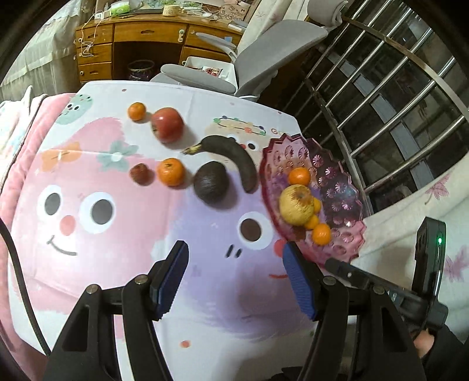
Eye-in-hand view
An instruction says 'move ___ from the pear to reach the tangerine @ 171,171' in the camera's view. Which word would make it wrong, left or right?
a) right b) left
a) right
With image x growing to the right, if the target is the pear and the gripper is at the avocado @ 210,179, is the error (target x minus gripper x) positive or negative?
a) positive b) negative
a) positive
